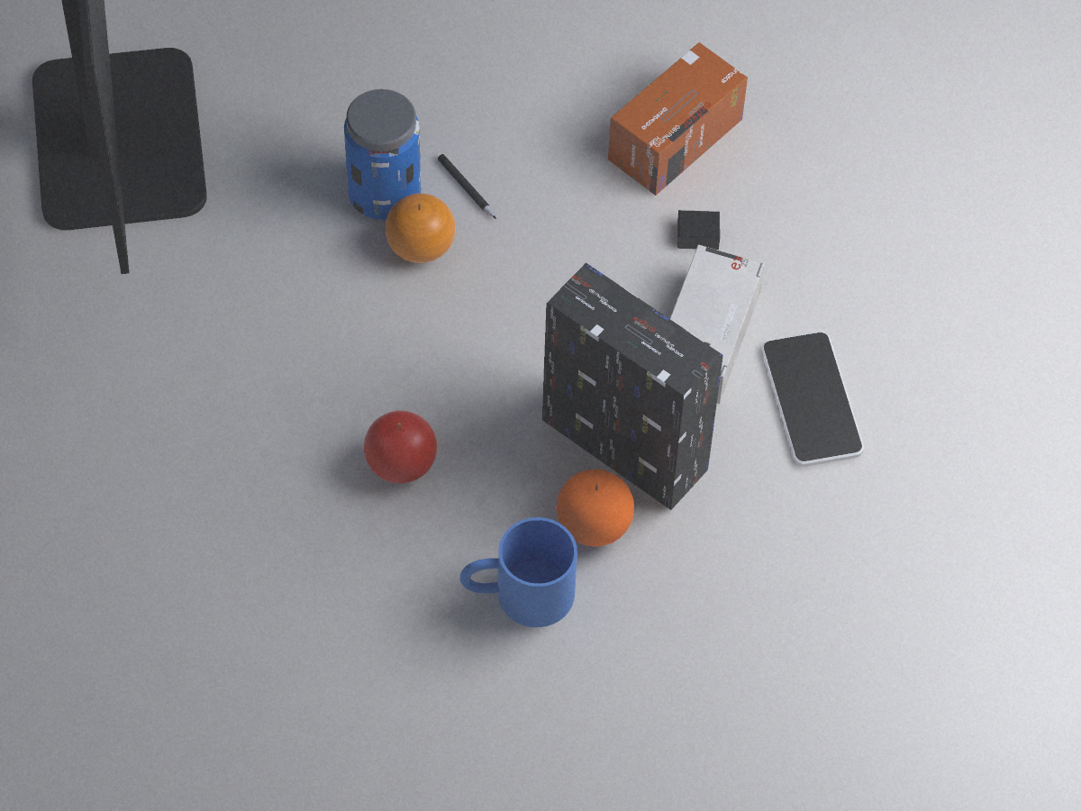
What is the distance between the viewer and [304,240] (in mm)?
3049

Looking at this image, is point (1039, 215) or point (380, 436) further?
point (1039, 215)

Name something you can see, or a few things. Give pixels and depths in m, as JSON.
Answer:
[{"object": "pen", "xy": [465, 185], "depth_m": 3.080}, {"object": "block", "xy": [698, 229], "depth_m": 3.038}]

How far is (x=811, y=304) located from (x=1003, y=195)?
25.0 centimetres

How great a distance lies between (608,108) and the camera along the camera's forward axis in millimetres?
3146

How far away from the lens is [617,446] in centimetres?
286.9

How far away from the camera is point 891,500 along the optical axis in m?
2.90

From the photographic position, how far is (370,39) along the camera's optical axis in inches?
125.56

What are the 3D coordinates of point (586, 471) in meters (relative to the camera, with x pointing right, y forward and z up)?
(0.045, 2.841, -0.064)

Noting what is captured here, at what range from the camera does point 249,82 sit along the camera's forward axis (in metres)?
3.15

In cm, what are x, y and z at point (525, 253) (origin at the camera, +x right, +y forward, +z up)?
(-1.5, 304.5, 15.6)

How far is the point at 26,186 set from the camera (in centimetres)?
307.8

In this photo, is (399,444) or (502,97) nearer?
(399,444)

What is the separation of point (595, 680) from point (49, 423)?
23.82 inches

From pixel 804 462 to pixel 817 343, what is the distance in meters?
0.14

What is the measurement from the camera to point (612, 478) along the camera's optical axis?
2.83m

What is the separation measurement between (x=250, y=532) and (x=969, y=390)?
73.1 cm

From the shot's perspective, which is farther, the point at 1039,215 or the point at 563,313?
the point at 1039,215
